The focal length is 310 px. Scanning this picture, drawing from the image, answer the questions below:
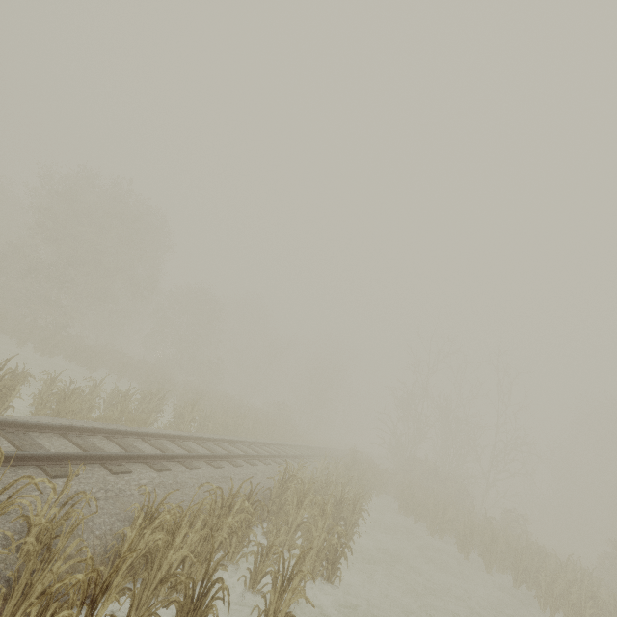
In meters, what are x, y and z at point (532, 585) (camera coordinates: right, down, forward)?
(9.46, 11.69, 13.02)

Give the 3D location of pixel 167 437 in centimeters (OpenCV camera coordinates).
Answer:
(-461, 420, 1007)

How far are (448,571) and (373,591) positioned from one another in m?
5.82

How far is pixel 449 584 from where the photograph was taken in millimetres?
10742

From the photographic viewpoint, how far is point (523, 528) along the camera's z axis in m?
21.1

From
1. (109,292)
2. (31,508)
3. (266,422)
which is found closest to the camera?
(31,508)

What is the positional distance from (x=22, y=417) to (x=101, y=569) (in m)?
5.66

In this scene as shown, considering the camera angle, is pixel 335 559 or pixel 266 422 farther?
pixel 266 422

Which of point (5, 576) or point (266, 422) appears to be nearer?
point (5, 576)

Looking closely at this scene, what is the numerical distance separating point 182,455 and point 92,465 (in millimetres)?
2635

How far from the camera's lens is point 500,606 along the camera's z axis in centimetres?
1055

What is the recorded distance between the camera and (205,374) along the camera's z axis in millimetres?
33188

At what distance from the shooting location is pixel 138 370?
2484 cm

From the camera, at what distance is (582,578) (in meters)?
11.9

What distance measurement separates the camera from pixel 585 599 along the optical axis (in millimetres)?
10312

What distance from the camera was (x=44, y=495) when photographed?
480 cm

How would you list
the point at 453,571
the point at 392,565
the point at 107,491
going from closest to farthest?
the point at 107,491, the point at 392,565, the point at 453,571

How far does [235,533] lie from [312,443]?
78.5ft

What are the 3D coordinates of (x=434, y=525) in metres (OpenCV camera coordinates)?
(6.28, 10.85, 15.40)

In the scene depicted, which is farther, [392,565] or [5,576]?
[392,565]
